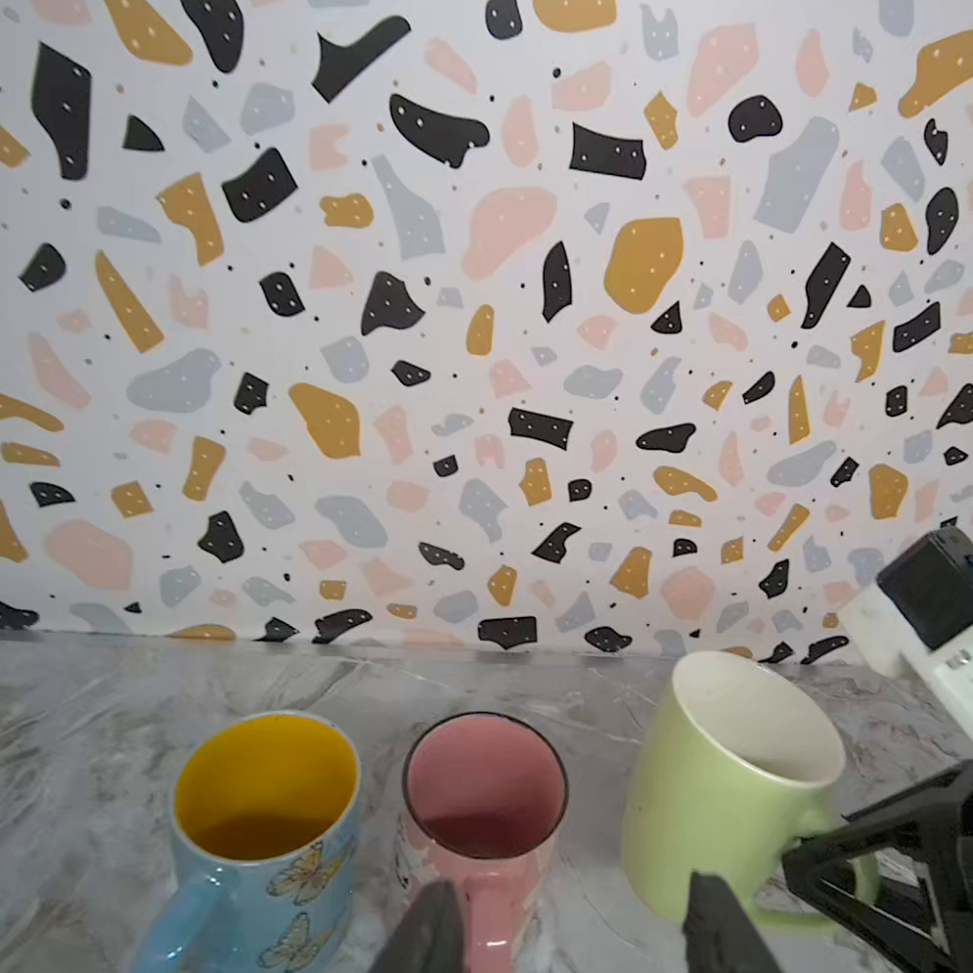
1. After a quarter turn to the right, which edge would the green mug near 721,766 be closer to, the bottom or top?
Bottom
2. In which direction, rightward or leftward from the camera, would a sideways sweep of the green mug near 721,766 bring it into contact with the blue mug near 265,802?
Leftward
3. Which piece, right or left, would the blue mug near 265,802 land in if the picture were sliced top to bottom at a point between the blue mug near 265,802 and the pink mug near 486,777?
Left
